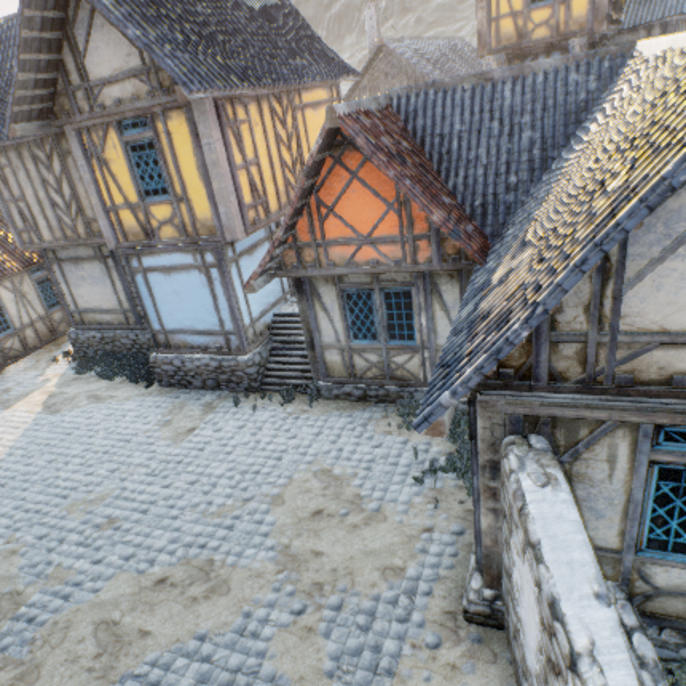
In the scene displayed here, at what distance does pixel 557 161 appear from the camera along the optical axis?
9121mm

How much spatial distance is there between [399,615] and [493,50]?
18968 mm

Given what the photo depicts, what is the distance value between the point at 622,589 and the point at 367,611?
3.30 meters

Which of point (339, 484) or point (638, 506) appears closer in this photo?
point (638, 506)

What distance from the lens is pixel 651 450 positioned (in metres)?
5.11

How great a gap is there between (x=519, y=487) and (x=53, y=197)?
14.8 m

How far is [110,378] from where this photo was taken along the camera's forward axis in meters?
15.4

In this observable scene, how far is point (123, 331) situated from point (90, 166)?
5.80 meters

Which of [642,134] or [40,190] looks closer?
[642,134]

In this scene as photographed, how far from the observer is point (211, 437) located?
38.8 feet

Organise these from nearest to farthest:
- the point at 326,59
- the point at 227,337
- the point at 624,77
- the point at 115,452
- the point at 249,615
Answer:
the point at 249,615 → the point at 624,77 → the point at 115,452 → the point at 227,337 → the point at 326,59

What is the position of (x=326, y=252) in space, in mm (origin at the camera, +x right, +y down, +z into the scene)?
(-353, -1786, 10383)

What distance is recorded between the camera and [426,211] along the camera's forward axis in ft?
28.5

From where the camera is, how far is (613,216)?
12.9 ft

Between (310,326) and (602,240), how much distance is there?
8.60 metres

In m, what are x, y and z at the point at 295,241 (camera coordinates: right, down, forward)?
(-0.98, -2.04, 10.51)

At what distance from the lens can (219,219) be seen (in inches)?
465

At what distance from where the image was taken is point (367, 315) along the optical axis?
11.4 metres

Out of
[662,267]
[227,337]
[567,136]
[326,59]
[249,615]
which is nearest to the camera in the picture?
[662,267]

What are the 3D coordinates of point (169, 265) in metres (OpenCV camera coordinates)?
(-4.38, -1.92, 12.86)

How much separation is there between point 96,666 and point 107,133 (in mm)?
10795

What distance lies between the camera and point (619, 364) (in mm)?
5038

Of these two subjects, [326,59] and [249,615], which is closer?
[249,615]
